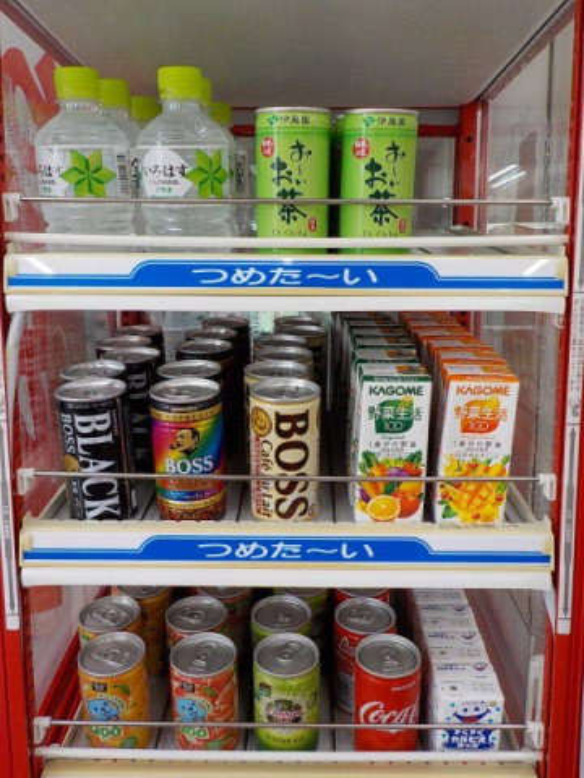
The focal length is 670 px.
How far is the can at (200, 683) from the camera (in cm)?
55.4
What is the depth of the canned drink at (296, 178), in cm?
47.9
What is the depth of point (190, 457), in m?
0.491
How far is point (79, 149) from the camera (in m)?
0.452
